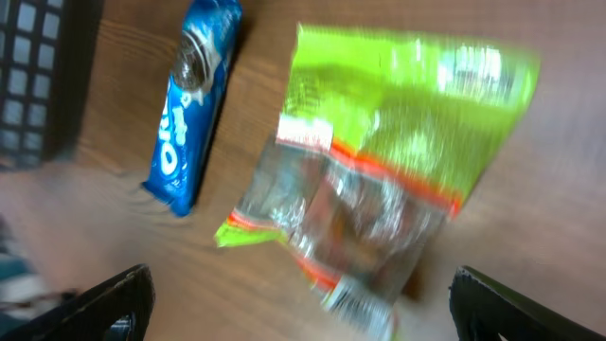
Q: Could you estimate how far the blue Oreo pack is from the gripper's fingertips in each direction? Please give signed x, y, z in mm, where the axes are x right, y down, z forward.
A: (-69, -149, 143)
Q: The camera defines the axes x right, y down, z forward. What's the position of the packet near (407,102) relative to it in mm?
A: (66, -41, 188)
